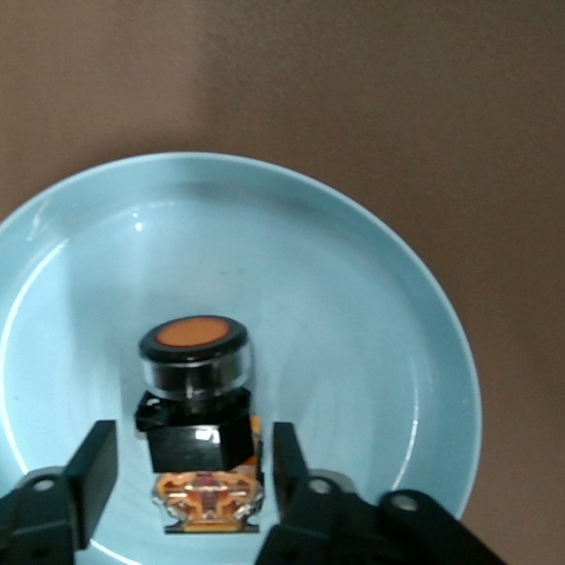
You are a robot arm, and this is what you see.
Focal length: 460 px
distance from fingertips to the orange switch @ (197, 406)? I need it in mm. 37 mm.
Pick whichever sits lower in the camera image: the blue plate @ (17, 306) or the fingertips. The fingertips.
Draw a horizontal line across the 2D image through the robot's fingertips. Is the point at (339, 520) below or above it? Below.
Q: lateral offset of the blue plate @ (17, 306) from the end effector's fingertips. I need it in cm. 6.2 cm left.
